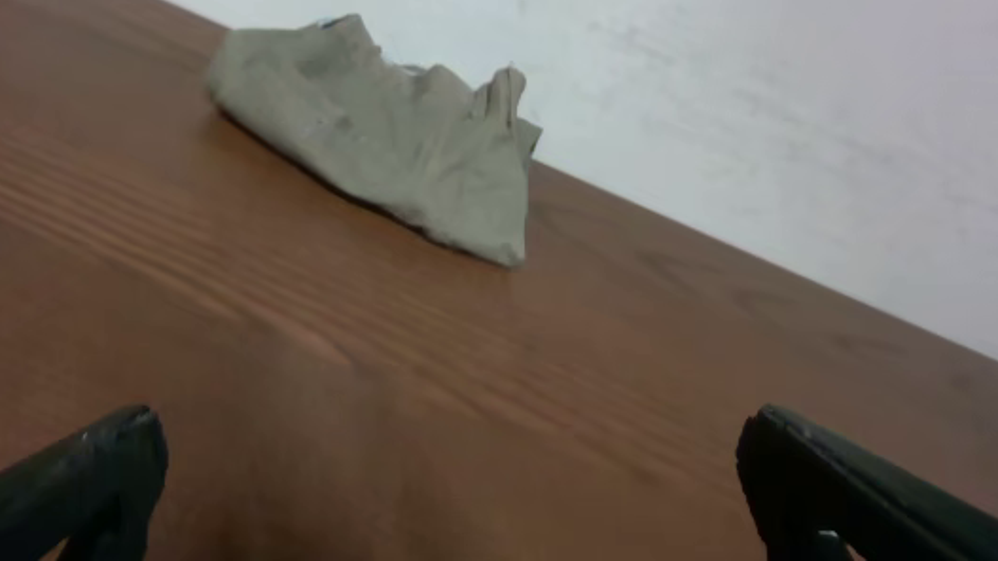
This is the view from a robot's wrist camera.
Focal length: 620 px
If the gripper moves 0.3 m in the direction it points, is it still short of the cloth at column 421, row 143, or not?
Yes
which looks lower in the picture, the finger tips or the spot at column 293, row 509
The spot at column 293, row 509
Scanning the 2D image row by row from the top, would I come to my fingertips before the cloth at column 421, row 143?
No
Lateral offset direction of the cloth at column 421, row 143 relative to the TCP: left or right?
Left
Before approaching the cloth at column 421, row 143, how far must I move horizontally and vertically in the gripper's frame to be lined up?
Left by 0.027 m / down by 0.078 m
